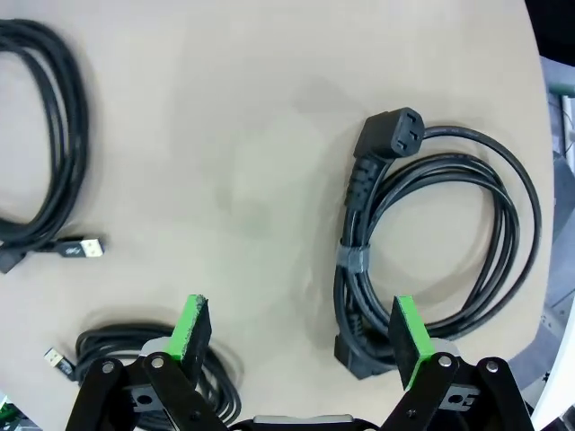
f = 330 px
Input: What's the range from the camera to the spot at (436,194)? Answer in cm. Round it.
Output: ~19 centimetres
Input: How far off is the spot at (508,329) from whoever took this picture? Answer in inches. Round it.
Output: ~10 inches
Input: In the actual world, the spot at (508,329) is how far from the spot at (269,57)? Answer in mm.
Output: ~321 millimetres
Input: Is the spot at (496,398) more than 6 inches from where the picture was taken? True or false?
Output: false
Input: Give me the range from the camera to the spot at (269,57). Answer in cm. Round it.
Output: ~15 centimetres
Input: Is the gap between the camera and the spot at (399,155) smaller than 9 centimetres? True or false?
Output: false
